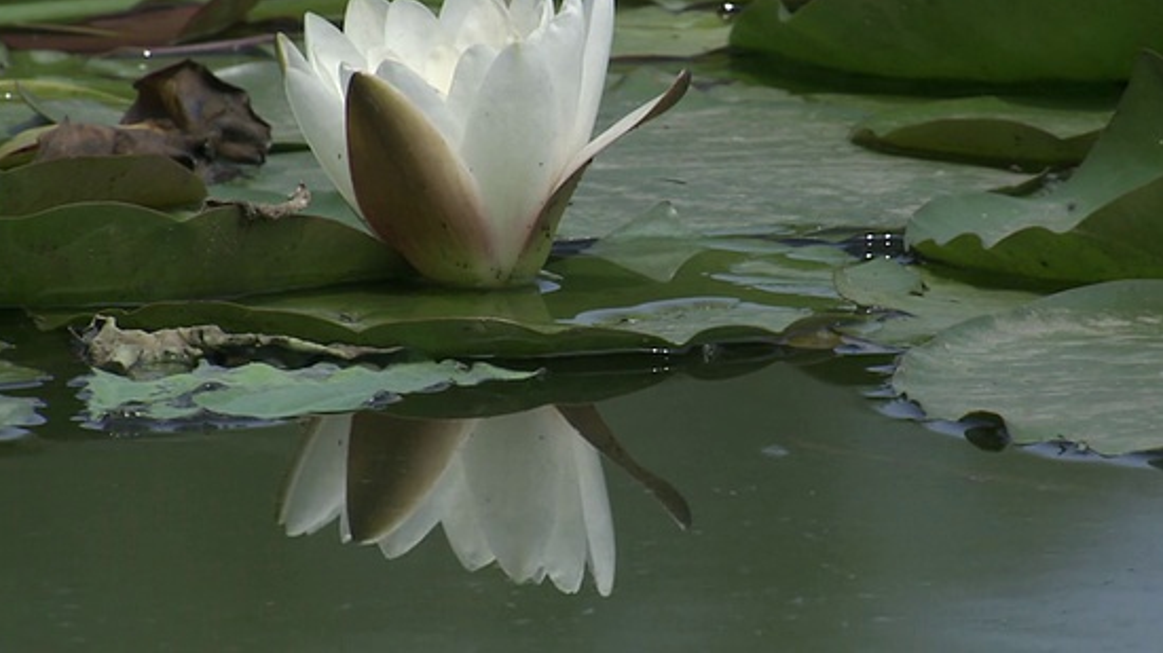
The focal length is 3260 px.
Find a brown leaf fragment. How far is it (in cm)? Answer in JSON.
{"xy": [195, 349], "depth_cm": 90.6}
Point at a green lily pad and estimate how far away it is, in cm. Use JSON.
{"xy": [548, 311], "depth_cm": 93.2}
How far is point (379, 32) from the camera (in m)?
0.98
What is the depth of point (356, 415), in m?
0.87
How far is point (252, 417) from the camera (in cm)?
86.2
